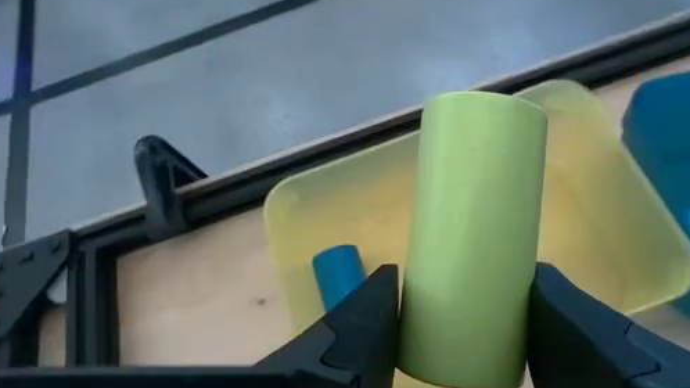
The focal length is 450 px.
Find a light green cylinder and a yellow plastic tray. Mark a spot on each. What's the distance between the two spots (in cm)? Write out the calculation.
Light green cylinder: pixel (482, 128), depth ≈ 9.5 cm
Yellow plastic tray: pixel (615, 243), depth ≈ 26.1 cm
Offset across the image ≈ 11.2 cm
Depth offset = 26.1 − 9.5 = 16.6 cm
Total distance = √(offset across the image² + depth offset²) = √(11.2² + 16.6²) = 20.0 cm
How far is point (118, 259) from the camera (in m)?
0.311
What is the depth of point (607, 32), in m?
1.362
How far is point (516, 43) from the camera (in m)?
1.388
